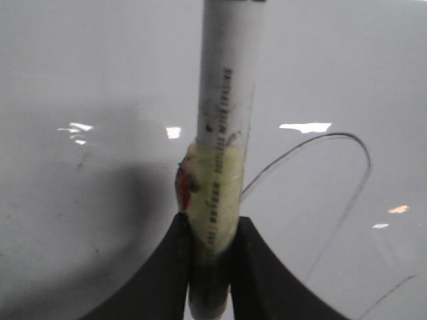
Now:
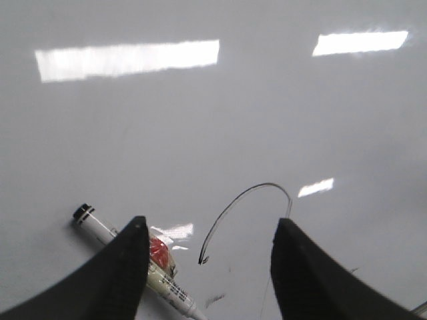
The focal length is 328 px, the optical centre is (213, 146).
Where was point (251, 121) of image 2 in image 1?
[374, 21]
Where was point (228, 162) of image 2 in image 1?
[317, 82]
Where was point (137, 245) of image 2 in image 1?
on the gripper
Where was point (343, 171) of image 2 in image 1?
out of view
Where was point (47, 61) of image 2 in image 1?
out of view
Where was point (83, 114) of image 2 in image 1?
out of view
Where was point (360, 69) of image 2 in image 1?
out of view
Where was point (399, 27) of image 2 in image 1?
out of view
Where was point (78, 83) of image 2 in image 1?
out of view
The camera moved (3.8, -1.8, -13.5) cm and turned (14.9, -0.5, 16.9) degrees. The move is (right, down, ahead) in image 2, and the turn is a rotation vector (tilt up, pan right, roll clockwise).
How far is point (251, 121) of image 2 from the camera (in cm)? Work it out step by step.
Match in image 1: (374, 21)
Lens distortion: small
With the camera's turn undone = (374, 21) rotated by (-14.9, 0.5, -16.9) degrees = (337, 73)
Disparity in x = 337 - 251 = 86 px
Pixels from centre = 337 - 213 = 124 px
Depth = (focal length × move right - pixels from centre × move ahead) / disparity = (328 × 3.8 - 124 × (-13.5)) / 86 = (1246.4 - (-1674)) / 86 = 2920.4 / 86 = 34.0 cm
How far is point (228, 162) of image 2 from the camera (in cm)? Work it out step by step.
Match in image 1: (317, 82)
Lens distortion: small
With the camera's turn undone = (317, 82) rotated by (-14.9, 0.5, -16.9) degrees = (307, 140)
Disparity in x = 307 - 228 = 79 px
Pixels from centre = 307 - 213 = 94 px
Depth = (focal length × move right - pixels from centre × move ahead) / disparity = (328 × 3.8 - 94 × (-13.5)) / 79 = (1246.4 - (-1269)) / 79 = 2515.4 / 79 = 31.8 cm
